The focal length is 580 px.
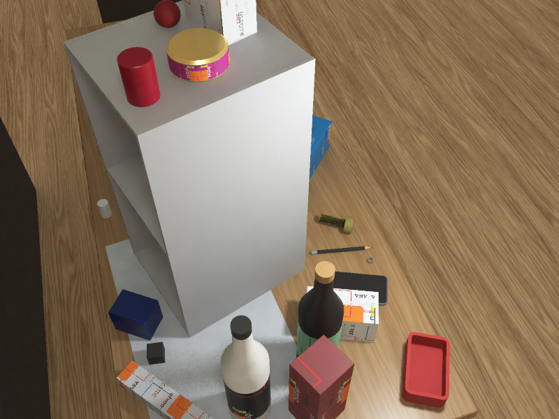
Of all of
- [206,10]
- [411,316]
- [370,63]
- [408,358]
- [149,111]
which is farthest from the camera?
[370,63]

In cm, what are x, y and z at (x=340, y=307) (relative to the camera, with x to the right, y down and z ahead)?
(10.0, 16.0, 94.5)

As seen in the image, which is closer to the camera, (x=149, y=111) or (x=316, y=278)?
(x=149, y=111)

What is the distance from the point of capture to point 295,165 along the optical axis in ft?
3.178

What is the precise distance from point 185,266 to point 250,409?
0.851 ft

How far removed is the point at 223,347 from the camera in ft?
3.674

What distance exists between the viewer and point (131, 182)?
40.63 inches

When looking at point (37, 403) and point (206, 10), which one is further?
point (37, 403)

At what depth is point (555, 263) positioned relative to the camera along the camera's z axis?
6.719ft

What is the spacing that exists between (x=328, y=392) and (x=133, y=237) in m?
0.552

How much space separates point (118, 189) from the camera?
1.104m

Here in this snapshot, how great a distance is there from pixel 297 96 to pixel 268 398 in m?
0.504

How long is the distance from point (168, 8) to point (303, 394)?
2.055 feet

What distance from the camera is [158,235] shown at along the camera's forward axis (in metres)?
0.955

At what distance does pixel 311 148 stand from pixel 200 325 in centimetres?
48.9

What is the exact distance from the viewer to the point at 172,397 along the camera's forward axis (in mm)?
1019

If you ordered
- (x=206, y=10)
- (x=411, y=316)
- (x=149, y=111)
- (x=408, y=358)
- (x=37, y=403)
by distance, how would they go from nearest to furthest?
(x=149, y=111)
(x=206, y=10)
(x=408, y=358)
(x=411, y=316)
(x=37, y=403)

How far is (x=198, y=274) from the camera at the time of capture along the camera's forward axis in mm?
1008

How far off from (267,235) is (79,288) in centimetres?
116.6

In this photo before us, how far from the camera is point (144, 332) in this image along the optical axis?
110.9cm

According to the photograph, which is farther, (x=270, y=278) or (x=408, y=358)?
(x=270, y=278)

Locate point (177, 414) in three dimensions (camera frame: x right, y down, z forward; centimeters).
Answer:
(-17.7, 35.4, 100.0)

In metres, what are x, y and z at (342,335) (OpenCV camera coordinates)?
(0.120, 0.243, 1.117)
